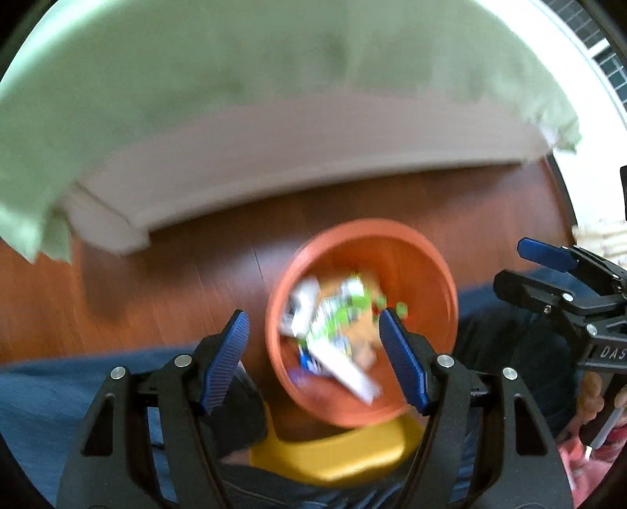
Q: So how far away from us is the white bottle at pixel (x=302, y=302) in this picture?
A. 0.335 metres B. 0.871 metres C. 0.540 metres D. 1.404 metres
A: A
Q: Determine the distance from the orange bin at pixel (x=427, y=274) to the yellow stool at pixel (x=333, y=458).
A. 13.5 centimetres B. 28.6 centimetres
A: B
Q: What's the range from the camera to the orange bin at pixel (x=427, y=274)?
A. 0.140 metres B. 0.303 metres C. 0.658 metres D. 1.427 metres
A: B
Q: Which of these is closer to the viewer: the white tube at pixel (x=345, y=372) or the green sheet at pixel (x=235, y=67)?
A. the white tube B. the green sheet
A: B
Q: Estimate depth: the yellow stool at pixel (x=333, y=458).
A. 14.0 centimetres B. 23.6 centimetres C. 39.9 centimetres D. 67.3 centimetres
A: B
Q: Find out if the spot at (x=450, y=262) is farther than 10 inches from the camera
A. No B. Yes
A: B
